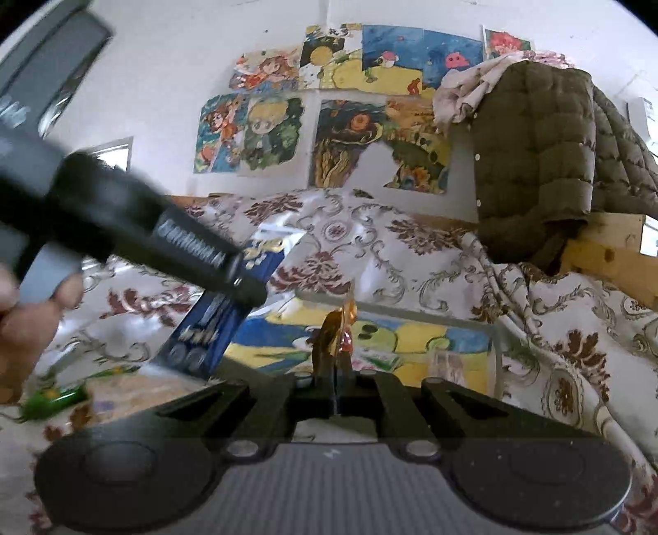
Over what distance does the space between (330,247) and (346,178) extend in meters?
0.56

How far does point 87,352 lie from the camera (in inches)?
9.62

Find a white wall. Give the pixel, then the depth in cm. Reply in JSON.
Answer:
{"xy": [164, 81], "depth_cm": 112.1}

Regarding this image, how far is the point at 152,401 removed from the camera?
0.20 metres

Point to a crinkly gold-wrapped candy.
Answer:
[335,333]

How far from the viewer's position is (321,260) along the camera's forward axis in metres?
0.61

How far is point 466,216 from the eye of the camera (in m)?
1.04

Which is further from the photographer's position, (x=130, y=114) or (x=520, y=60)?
(x=130, y=114)

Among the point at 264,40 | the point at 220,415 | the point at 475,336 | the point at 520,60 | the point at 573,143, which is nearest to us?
the point at 220,415

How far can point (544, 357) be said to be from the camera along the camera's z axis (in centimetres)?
27.7

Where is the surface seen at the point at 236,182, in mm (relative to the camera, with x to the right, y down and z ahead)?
(-404, -421, 1170)

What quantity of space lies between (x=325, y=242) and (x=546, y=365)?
49.3 cm

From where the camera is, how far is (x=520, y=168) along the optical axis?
60.6 centimetres

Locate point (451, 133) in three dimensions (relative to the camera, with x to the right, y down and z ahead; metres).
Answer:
(0.440, -0.564, 0.979)

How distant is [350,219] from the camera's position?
71.7cm

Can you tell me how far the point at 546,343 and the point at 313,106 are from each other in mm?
1118

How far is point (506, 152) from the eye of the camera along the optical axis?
2.096ft

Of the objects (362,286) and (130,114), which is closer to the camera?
(362,286)

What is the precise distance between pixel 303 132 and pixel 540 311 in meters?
1.03
